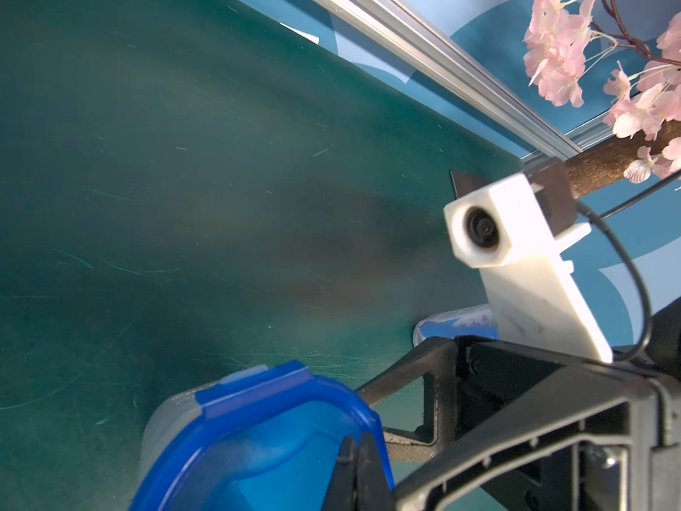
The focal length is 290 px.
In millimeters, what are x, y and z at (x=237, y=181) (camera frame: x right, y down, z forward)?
(-84, -56, 245)

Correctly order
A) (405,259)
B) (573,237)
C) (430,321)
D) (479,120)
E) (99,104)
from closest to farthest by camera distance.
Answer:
(573,237)
(99,104)
(430,321)
(405,259)
(479,120)

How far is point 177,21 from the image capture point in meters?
0.25

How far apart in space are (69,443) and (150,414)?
0.121 ft

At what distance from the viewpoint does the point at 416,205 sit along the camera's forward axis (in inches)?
14.48

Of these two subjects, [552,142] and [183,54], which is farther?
[552,142]

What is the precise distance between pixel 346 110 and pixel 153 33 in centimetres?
17.8

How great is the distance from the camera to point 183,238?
0.701 ft

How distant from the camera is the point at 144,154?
21.4cm

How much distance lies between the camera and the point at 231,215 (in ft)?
0.77

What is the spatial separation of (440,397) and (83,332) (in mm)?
205

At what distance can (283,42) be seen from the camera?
1.006 ft

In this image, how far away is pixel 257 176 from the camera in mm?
256

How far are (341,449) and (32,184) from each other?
8.81 inches

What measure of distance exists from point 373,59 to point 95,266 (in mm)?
357

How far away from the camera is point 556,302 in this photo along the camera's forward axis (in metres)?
0.10

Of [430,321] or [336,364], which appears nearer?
[336,364]

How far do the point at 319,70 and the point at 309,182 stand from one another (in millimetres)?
128

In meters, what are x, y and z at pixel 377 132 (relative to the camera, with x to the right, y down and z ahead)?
(0.046, -0.138, 0.355)

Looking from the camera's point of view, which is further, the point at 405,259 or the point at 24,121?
the point at 405,259

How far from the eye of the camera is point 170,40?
9.60 inches

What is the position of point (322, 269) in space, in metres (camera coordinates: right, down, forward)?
(-0.016, 0.014, 0.269)

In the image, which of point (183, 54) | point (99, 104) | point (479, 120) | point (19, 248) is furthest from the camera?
point (479, 120)
